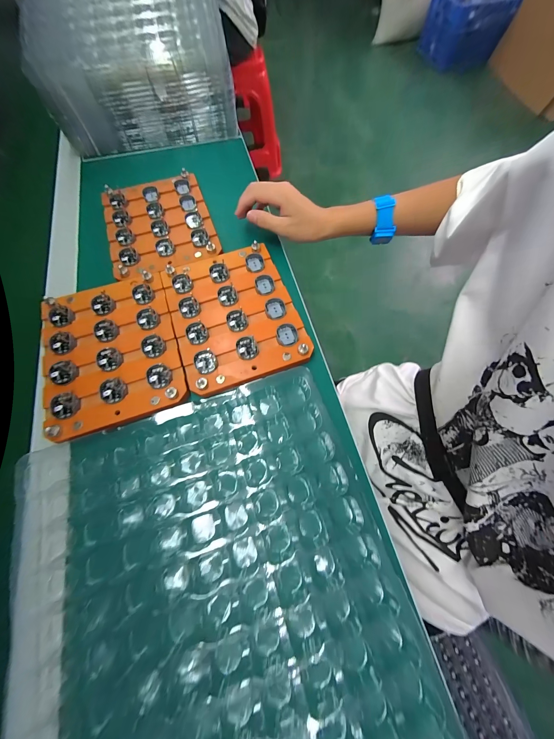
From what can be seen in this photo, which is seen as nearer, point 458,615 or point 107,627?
point 107,627

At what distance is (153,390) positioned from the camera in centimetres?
29.0

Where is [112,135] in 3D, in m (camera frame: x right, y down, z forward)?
(-0.285, -0.404, 0.453)

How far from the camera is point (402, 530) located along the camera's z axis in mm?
353

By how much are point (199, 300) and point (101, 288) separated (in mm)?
130

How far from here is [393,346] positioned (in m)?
1.145

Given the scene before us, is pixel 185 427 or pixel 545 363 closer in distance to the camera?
pixel 545 363

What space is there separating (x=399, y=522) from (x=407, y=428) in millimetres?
128

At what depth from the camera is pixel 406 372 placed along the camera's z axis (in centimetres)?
41.9

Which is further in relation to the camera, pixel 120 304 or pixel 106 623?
pixel 120 304

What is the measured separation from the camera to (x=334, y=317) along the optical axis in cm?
118.7

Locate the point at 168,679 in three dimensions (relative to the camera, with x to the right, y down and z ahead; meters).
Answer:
(-0.085, 0.244, 0.206)

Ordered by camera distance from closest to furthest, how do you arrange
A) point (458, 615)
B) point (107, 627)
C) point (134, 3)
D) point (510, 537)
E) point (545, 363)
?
point (545, 363), point (107, 627), point (510, 537), point (458, 615), point (134, 3)

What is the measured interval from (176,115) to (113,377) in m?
0.467

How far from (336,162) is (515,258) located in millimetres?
1890

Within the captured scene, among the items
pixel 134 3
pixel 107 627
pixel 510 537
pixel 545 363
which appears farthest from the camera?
pixel 134 3

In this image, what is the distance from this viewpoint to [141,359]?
303 mm

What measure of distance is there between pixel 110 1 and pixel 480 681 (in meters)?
1.414

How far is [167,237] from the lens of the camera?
376 mm

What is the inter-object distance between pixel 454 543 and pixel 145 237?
0.579m

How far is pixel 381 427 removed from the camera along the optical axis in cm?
39.8

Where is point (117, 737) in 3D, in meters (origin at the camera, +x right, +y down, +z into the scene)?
(-0.121, 0.279, 0.198)

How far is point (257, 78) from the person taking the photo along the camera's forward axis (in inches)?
47.45
